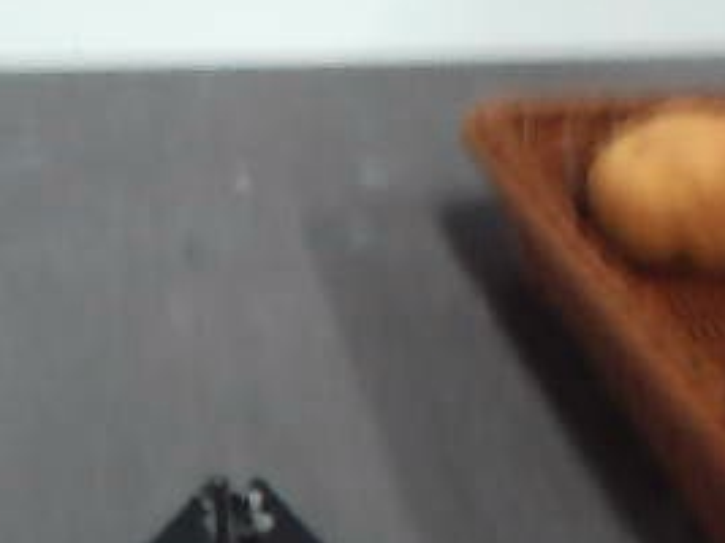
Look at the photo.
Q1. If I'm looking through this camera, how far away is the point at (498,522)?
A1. around 364mm

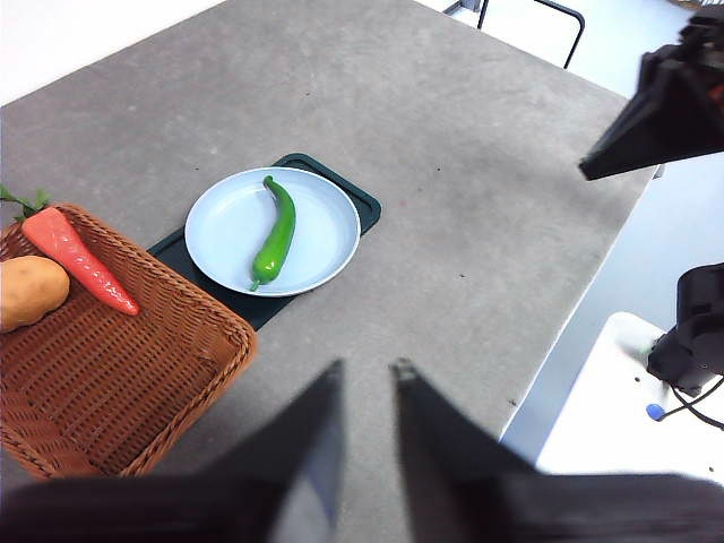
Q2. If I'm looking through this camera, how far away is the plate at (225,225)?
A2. around 626mm

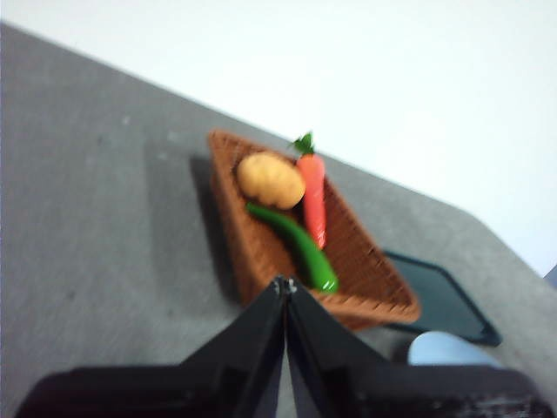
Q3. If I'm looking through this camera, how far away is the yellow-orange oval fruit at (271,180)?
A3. around 491mm

